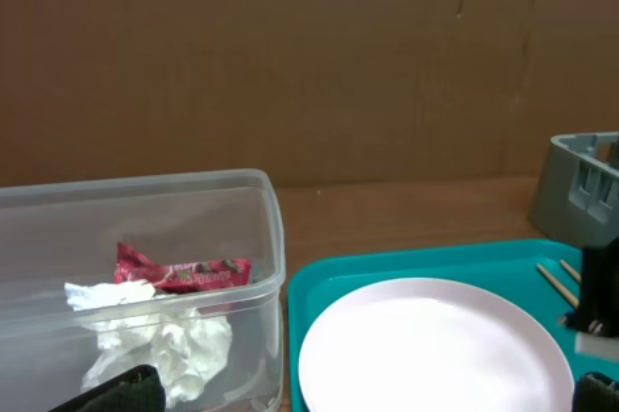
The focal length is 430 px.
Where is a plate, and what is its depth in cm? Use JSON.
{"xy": [437, 379], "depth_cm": 30.2}
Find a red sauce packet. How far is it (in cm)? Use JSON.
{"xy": [179, 278], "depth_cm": 34.1}
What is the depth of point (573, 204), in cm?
45.8
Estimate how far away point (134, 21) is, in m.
0.487
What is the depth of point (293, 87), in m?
0.548
